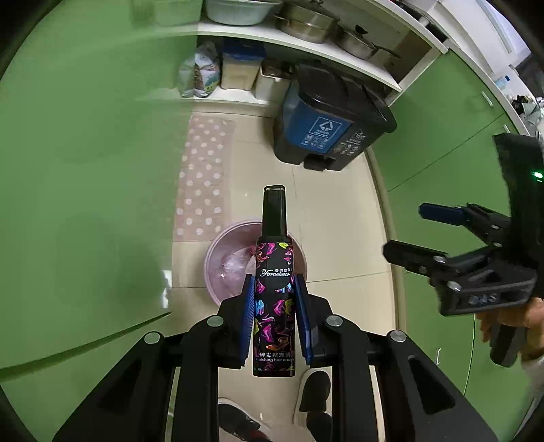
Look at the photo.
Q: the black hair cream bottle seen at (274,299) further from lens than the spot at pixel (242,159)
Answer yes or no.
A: no
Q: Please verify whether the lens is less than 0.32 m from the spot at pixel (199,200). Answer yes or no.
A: no
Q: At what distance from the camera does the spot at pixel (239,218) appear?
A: Maybe 728 mm.
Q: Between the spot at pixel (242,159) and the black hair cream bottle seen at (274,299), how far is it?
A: Straight line: 765 mm.
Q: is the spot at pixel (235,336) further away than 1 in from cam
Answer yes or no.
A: yes
